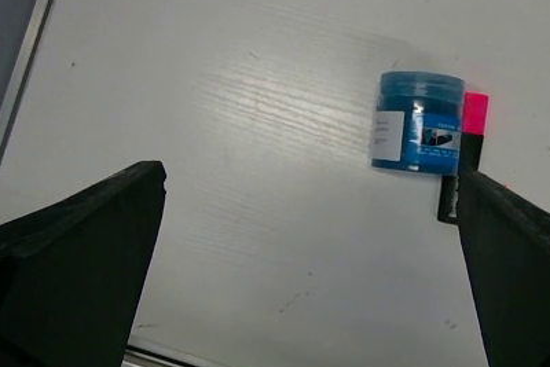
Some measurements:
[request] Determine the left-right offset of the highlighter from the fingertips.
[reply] 11.3 cm right
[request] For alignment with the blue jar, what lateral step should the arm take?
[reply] 6.7 cm right
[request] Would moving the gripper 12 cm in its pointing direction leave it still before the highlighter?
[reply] yes
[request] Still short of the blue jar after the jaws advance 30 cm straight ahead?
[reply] no
